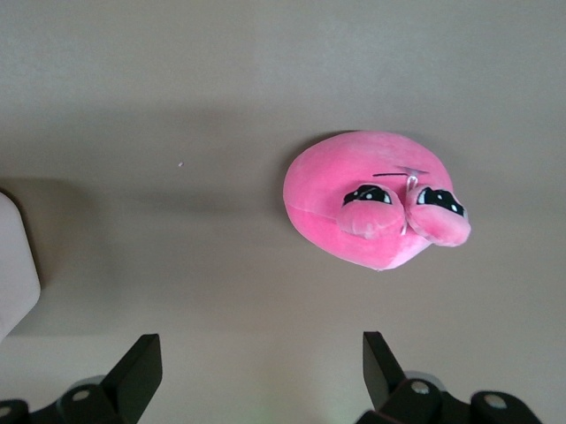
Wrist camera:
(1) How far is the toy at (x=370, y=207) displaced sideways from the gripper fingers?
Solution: 8.1 cm to the right
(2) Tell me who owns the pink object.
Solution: The photo can't show who owns it, so I can't tell.
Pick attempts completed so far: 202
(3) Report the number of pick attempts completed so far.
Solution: 202 pick attempts
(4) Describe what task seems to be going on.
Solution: The gripper seems to be approaching a soft toy, perhaps to pick it up.
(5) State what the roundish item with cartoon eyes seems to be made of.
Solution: It seems to be made of soft, plush fabric.
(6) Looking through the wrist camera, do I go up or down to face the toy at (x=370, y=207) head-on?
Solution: up
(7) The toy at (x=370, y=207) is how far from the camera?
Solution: 27.7 cm
